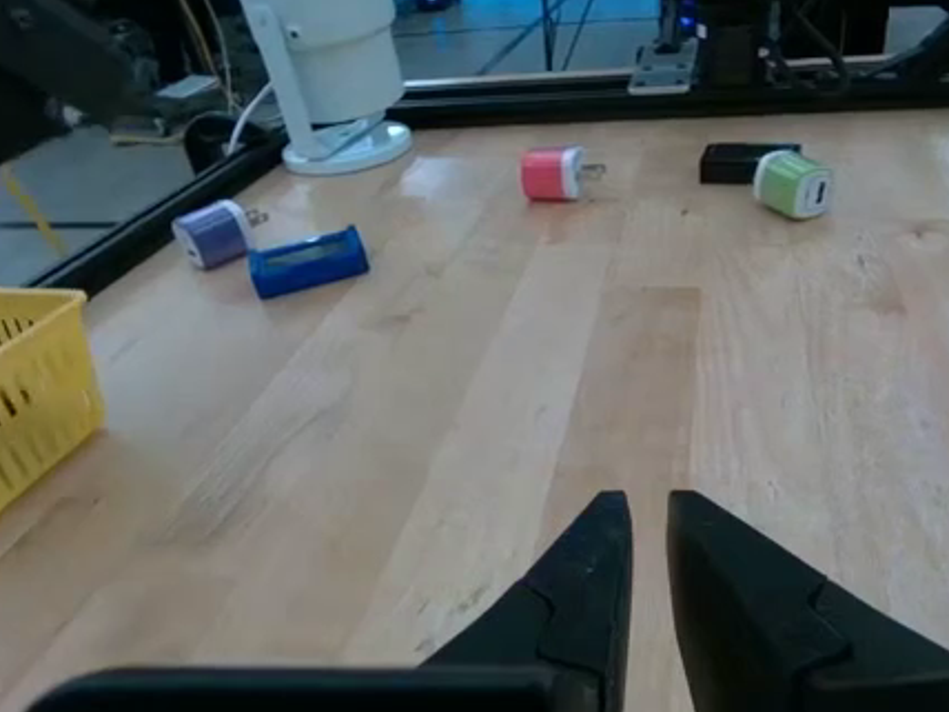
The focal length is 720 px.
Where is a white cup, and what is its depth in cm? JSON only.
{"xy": [324, 63], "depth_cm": 50.9}
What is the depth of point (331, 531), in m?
0.246
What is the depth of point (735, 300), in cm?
34.5
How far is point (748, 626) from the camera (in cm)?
6.9
